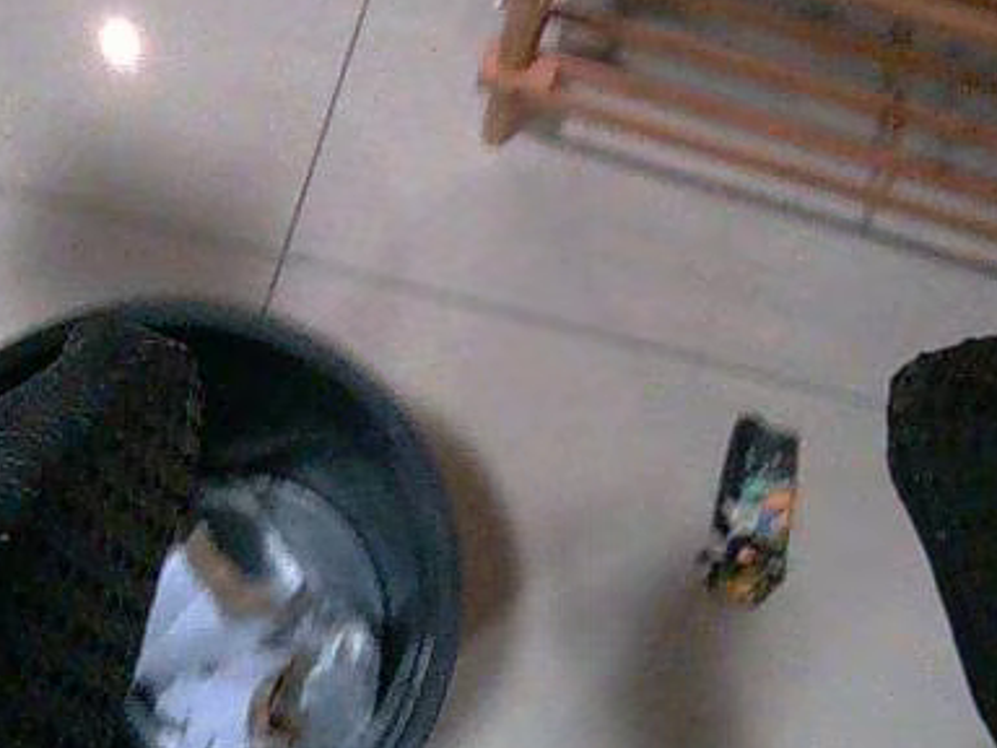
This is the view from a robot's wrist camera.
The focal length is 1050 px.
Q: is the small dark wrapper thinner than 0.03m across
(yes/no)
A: no
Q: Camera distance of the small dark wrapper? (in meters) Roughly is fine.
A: 0.67m
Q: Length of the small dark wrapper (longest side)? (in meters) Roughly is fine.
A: 0.12m
